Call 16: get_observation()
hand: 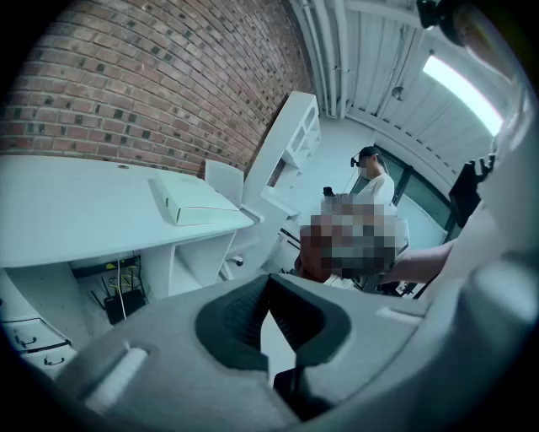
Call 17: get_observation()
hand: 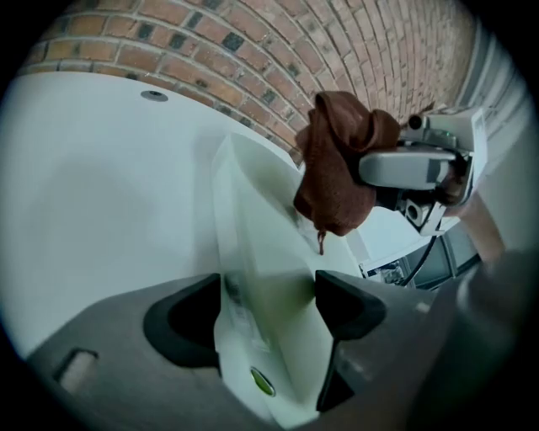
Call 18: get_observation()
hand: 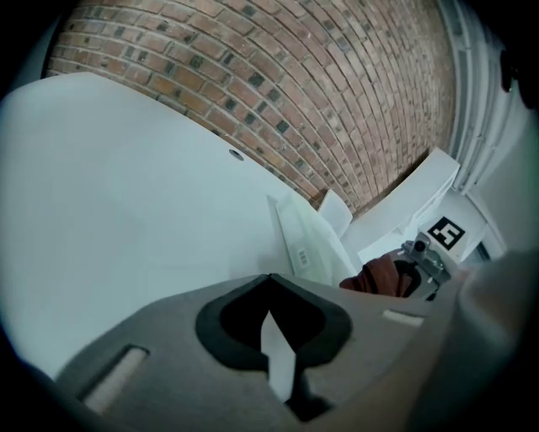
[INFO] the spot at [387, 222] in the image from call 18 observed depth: 75 cm
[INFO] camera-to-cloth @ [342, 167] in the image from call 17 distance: 8 cm
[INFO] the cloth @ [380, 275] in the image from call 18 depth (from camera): 10 cm
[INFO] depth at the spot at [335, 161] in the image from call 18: 59 cm
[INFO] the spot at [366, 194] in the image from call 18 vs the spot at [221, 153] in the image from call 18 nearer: the spot at [221, 153] in the image from call 18
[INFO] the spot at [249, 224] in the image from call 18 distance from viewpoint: 22 cm
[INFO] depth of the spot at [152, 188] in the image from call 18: 13 cm
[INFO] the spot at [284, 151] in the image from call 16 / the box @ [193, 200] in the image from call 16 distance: 108 cm
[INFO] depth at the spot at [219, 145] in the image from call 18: 35 cm
